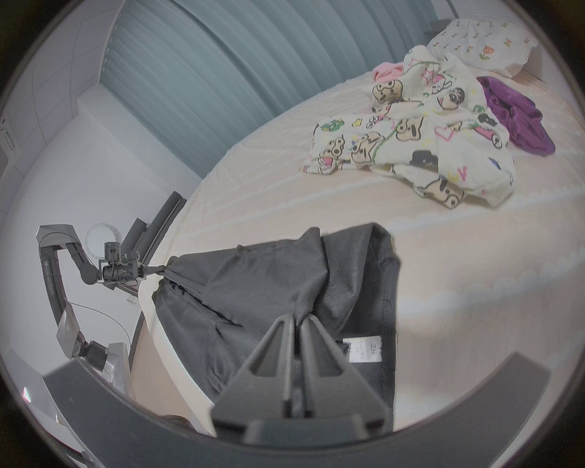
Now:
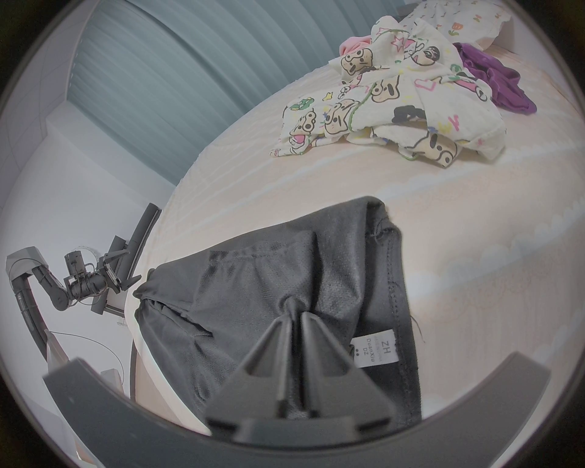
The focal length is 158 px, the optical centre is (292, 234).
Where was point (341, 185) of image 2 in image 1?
[358, 212]
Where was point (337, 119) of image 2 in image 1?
[363, 151]
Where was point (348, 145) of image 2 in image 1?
[370, 174]
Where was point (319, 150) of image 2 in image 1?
[344, 174]
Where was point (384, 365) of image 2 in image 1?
[370, 363]
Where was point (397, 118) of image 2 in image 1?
[414, 161]
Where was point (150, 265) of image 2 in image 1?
[172, 252]
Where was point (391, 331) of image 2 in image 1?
[379, 337]
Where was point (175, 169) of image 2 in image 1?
[201, 160]
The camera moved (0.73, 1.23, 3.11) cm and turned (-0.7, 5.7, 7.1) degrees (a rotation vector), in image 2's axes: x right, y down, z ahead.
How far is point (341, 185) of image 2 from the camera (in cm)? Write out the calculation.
Same point in image 1: (358, 212)
Lens distortion: small
With the camera's turn undone = (358, 212) rotated by (0.7, -5.7, -7.1) degrees = (337, 204)
Disparity in y = 204 - 185 = 19 px
Pixels from centre = 204 - 234 = -30 px
Depth = (focal length * move down - pixels from centre * move ahead) / disparity = (158 * 1.23 - (-30) * 3.11) / 19 = (194.34 - (-93.3)) / 19 = 287.64 / 19 = 15.1 cm
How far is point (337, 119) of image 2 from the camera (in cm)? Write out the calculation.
Same point in image 1: (363, 151)
Lens distortion: too large to triangulate
Depth by eye: about 14.6 cm
